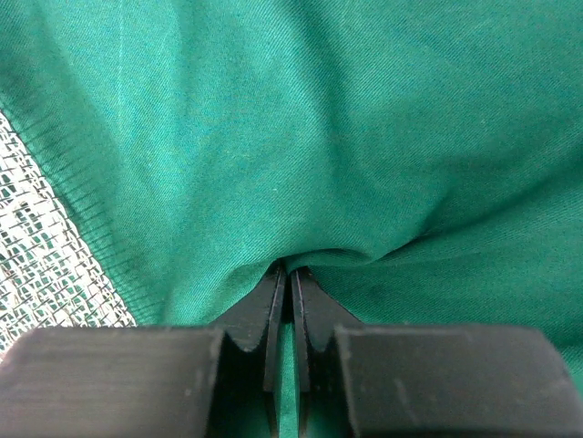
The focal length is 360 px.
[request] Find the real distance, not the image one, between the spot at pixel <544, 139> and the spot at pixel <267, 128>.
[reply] 9.5cm.
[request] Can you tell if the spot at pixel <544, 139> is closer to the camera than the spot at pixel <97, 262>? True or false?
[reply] True.
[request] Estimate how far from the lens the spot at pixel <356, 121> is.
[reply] 12.3cm.
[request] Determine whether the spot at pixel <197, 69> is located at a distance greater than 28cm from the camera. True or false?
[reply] False.
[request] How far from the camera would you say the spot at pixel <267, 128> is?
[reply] 12.6cm.
